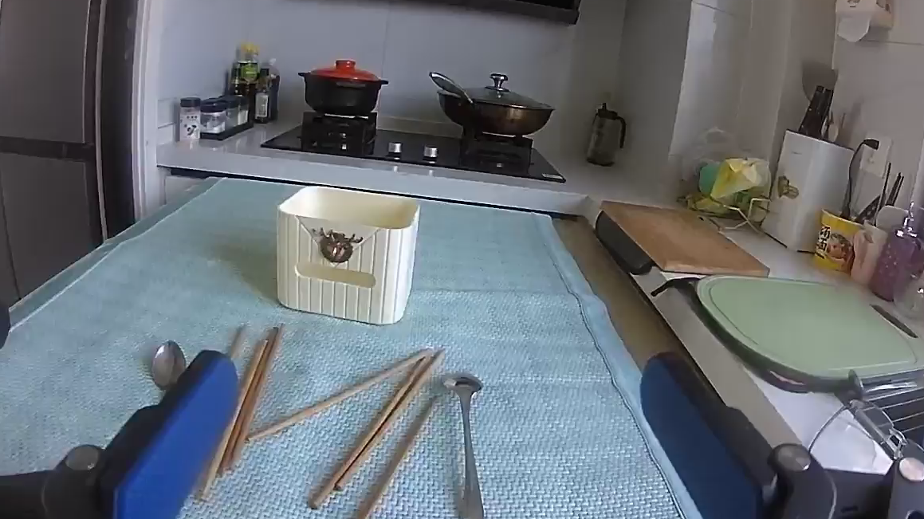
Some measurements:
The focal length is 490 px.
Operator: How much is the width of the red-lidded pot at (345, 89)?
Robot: 0.21 m.
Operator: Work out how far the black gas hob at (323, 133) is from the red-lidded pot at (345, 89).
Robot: 0.13 m.
